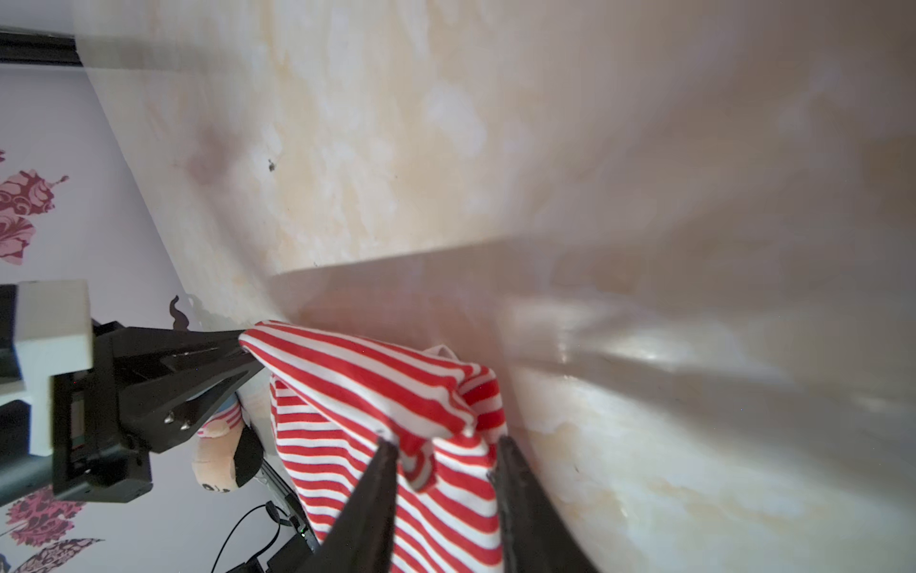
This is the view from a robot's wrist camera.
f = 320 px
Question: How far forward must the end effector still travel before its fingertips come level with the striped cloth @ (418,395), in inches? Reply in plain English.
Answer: In the pointing direction, the distance still to close between the jaws and the striped cloth @ (418,395) is 0.6 inches.

